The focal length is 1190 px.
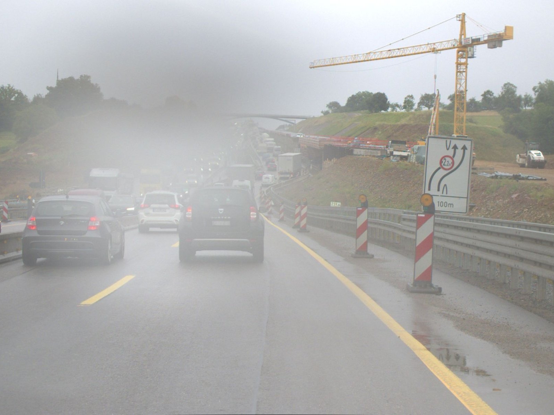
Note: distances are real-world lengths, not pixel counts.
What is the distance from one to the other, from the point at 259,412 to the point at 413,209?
10425 millimetres

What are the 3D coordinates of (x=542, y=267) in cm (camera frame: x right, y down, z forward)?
(395, 89, 1770)

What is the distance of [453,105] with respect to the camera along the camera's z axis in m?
17.9

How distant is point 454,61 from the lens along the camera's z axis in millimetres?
17950

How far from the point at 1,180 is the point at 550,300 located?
35.4 ft

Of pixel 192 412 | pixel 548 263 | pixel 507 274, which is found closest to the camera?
pixel 192 412

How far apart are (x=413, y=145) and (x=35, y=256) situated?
26.8ft

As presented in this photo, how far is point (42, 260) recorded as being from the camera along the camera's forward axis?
23065 mm

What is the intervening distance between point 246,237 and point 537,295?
7.57m

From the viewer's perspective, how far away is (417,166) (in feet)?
59.3

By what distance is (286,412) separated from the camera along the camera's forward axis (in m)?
8.04

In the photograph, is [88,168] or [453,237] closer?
[453,237]

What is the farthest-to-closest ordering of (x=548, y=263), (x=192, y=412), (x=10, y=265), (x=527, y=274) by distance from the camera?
(x=10, y=265)
(x=527, y=274)
(x=548, y=263)
(x=192, y=412)

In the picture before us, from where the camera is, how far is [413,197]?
18114 mm

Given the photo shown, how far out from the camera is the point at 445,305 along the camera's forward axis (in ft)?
59.0

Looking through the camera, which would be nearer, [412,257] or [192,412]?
[192,412]

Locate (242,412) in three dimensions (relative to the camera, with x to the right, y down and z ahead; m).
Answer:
(-0.23, 1.38, 8.05)

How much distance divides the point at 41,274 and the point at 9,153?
92.4 inches

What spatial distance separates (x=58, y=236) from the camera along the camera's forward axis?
73.6ft

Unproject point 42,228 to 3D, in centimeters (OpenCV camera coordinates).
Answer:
(-444, 39, 2241)

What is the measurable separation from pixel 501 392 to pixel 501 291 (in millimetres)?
1494

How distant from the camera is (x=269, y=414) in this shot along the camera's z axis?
7933 millimetres
